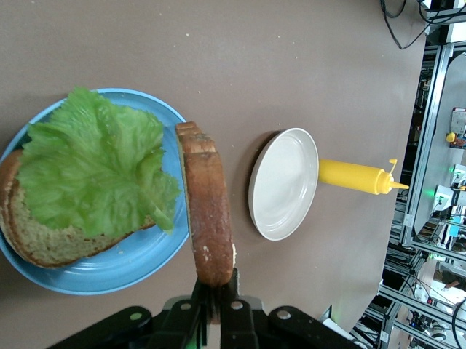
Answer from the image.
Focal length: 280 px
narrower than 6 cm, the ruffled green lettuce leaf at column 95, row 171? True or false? false
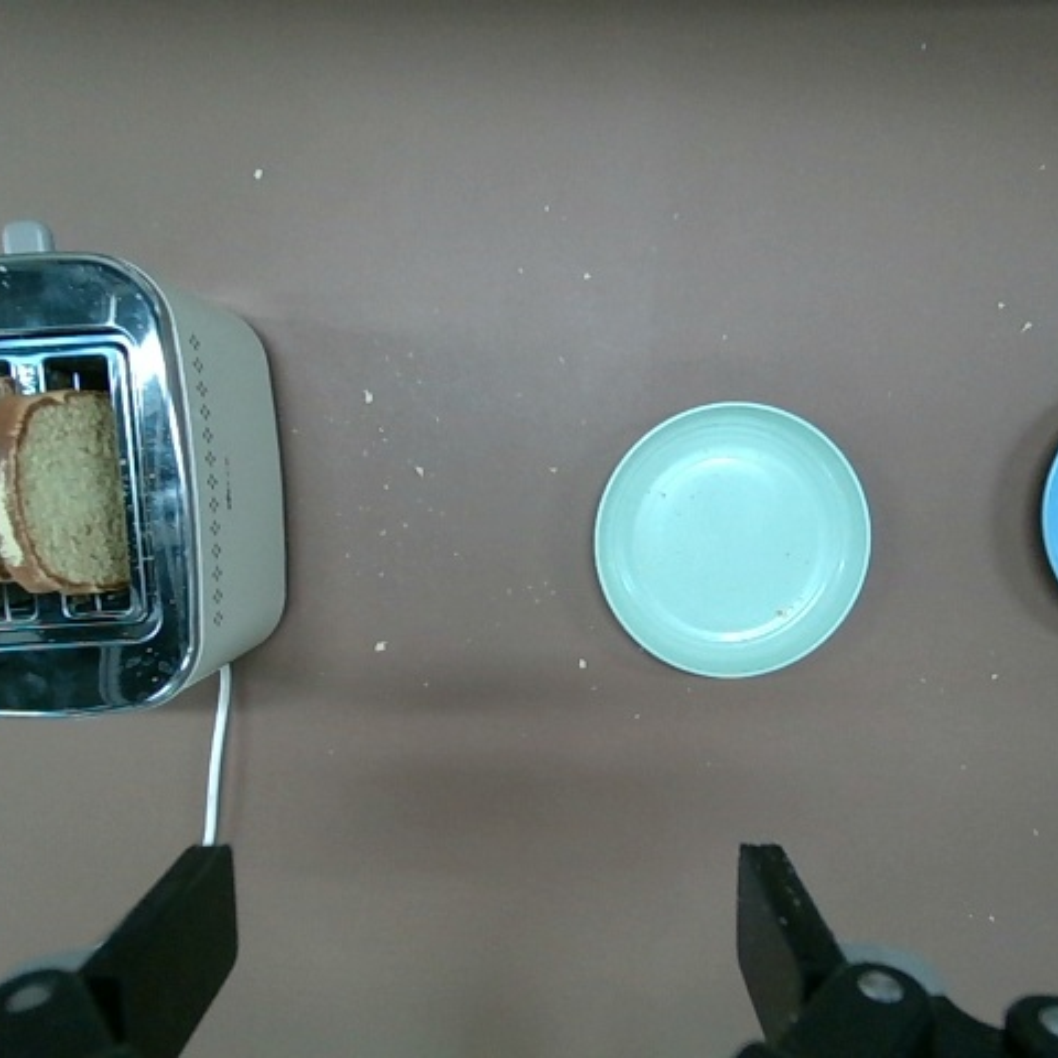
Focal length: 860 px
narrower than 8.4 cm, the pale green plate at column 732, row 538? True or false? false
